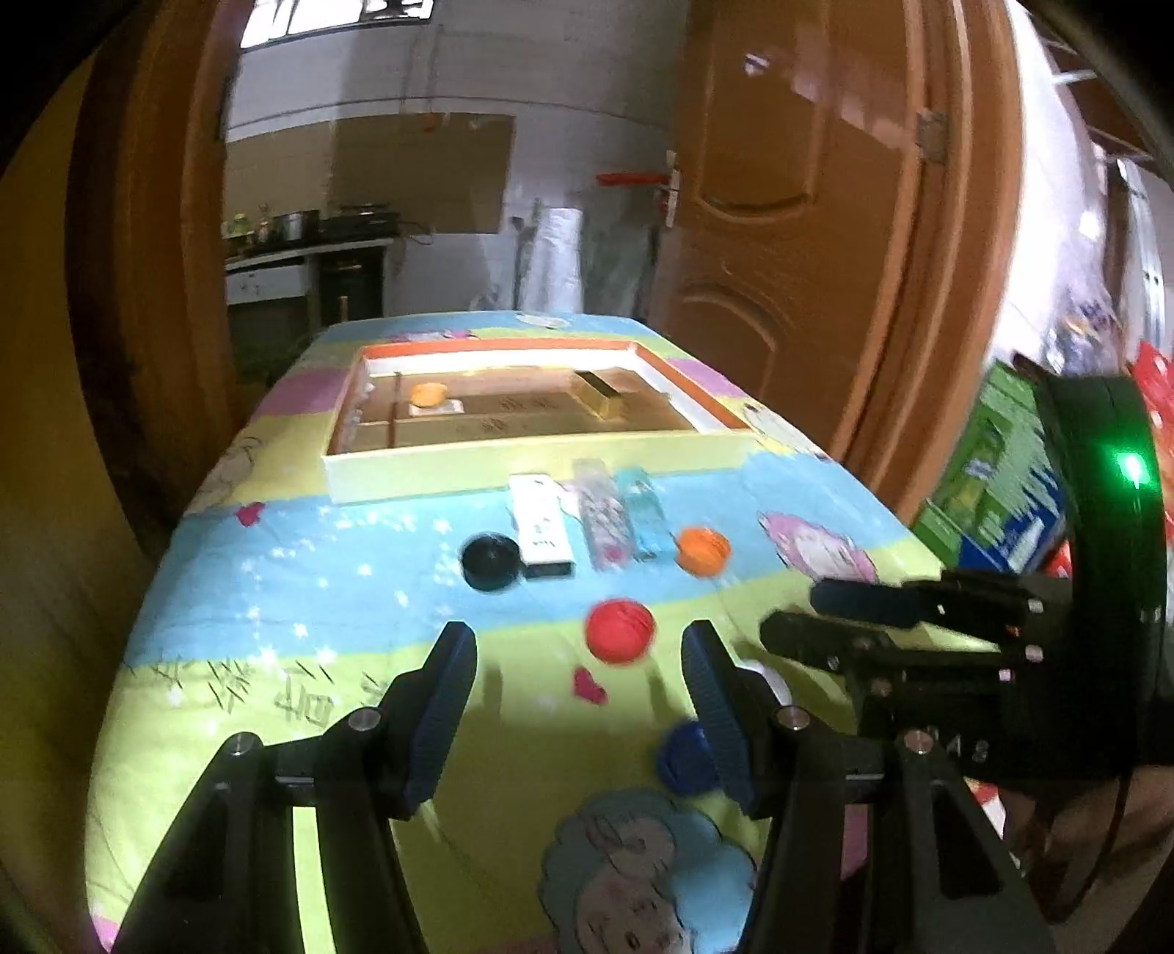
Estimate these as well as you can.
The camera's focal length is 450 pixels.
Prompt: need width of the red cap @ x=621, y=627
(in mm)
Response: 30 mm.

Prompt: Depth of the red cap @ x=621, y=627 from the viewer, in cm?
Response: 18.8 cm.

